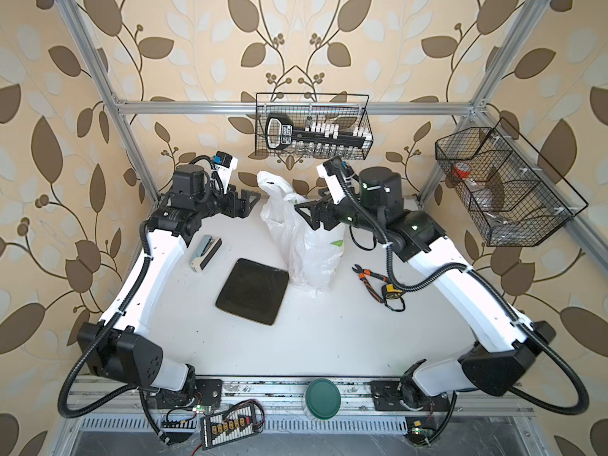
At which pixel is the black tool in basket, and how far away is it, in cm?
(280, 133), 86.3 cm
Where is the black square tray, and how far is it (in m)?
(256, 291), 0.932 m
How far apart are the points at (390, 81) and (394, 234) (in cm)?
64.4
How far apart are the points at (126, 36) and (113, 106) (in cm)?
22.0
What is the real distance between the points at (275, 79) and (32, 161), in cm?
68.8
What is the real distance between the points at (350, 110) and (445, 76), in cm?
30.0
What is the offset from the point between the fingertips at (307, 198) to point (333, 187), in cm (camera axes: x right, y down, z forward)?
4.8, -1.8, -6.5
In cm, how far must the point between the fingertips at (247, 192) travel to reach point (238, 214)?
9.4
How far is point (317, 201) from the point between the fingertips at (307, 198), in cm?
10.1
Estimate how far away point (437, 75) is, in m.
0.87
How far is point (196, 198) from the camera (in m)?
0.61
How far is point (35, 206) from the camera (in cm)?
65.1
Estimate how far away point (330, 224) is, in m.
0.60
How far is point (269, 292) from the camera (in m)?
0.94
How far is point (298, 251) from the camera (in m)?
0.82
